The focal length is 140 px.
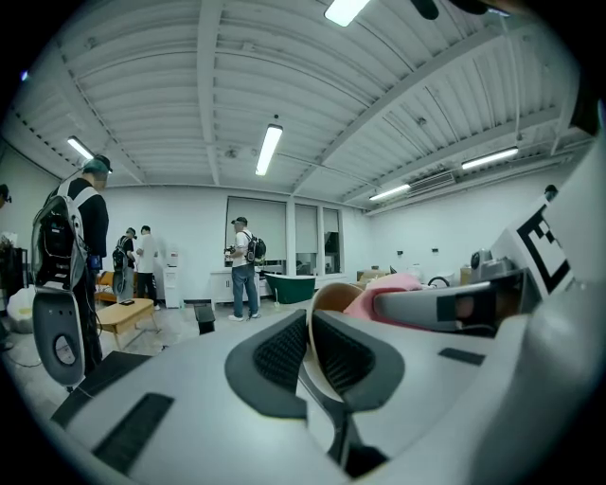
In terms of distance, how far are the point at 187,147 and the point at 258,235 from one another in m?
2.456

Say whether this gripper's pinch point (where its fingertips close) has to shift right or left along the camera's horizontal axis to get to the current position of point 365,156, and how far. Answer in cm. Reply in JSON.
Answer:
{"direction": "right", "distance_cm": 113.7}

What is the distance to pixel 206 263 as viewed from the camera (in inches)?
112.37

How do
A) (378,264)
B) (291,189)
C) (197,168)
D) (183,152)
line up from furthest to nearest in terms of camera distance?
(378,264) > (291,189) > (197,168) > (183,152)

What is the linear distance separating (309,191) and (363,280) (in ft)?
9.035

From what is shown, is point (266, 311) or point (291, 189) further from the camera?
point (291, 189)

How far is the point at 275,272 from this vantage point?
12.235ft

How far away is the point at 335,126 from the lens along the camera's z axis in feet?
5.739

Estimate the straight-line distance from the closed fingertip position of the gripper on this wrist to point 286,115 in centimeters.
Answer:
225.8

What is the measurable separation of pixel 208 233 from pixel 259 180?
1.759 m

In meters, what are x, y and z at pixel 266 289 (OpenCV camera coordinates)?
(-0.948, 1.157, 3.293)

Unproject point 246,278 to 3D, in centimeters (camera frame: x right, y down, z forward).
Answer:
(-96.7, 59.7, 220.4)

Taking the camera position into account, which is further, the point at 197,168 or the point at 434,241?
the point at 434,241

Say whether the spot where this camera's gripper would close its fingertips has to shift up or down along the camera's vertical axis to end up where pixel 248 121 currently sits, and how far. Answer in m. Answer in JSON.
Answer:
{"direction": "up", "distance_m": 1.723}

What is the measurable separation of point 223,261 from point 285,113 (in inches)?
123.68

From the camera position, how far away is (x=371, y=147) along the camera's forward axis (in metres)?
2.125

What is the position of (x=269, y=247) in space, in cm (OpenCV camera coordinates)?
(-95.3, 16.0, 367.0)

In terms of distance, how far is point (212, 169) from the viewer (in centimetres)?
229.8

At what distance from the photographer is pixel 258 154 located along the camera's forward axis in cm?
206.6

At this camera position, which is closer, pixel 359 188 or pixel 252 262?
pixel 252 262

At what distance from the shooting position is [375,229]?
5.001m

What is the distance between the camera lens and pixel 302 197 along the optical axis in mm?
4153

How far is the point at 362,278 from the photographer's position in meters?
2.968

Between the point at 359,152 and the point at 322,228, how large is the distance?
243.1cm

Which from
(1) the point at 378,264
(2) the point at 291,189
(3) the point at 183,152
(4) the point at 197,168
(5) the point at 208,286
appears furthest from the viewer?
(1) the point at 378,264

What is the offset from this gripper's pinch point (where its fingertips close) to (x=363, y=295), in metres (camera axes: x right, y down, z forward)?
(0.052, 0.002, 0.028)

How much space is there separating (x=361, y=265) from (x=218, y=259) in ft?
14.363
